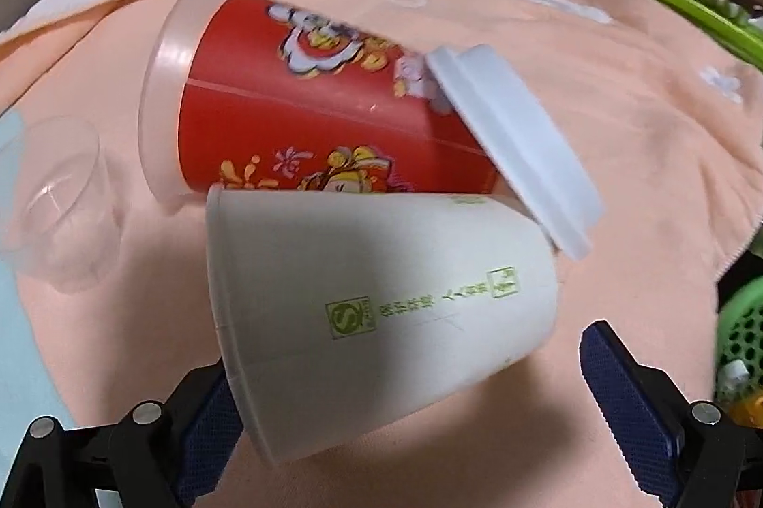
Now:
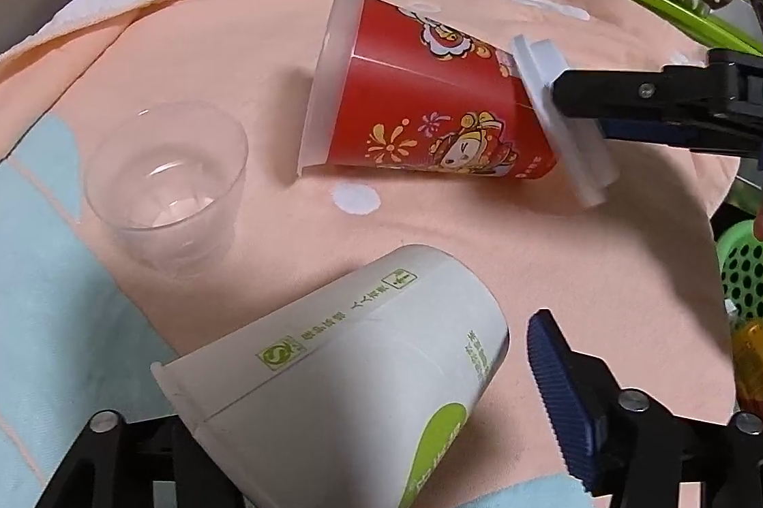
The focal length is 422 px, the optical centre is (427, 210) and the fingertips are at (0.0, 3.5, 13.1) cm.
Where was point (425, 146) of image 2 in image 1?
[290, 187]
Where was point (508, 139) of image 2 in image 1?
[401, 181]
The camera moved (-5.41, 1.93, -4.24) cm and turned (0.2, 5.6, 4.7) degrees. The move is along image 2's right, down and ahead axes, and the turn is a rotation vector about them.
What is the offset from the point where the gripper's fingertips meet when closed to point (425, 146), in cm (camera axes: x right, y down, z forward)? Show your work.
Same point in image 1: (290, 187)
Lens distortion: small
Without the rotation = (290, 187) rotated by (-0.2, -5.6, -4.7) degrees = (241, 201)
Disparity in x = 241 - 425 = -184 px
Pixels from centre = 241 - 427 = -186 px
Depth = (focal length × move right - pixels from centre × move ahead) / disparity = (422 × (-5.41) - (-186) × (-4.24)) / (-184) = (-2283.02 - 788.64) / (-184) = -3071.66 / (-184) = 16.7 cm
Right of the camera = (x - centre x) × depth / focal length = (425 - 427) × 16.7 / 422 = -0.1 cm
Down from the camera = (y - centre y) × depth / focal length = (146 - 210) × 16.7 / 422 = -2.5 cm
From the fingertips = (right, down, depth) - fingertips = (-0.1, -2.5, 16.7) - (0.0, 3.5, 13.1) = (-0.1, -6.0, 3.6) cm
Between the fingers? no
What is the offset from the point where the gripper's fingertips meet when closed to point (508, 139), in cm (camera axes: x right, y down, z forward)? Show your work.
Same point in image 1: (401, 181)
Lens distortion: small
Without the rotation = (401, 181) rotated by (-0.2, -5.6, -4.7) degrees = (357, 186)
Disparity in x = 357 - 508 = -151 px
Pixels from centre = 357 - 427 = -70 px
Depth = (focal length × move right - pixels from centre × move ahead) / disparity = (422 × (-5.41) - (-70) × (-4.24)) / (-151) = (-2283.02 - 296.8) / (-151) = -2579.82 / (-151) = 17.1 cm
Right of the camera ≈ 3.4 cm
Down from the camera ≈ -3.0 cm
From the fingertips = (right, down, depth) - fingertips = (3.4, -3.0, 17.1) - (0.0, 3.5, 13.1) = (3.4, -6.5, 4.0) cm
Between the fingers? no
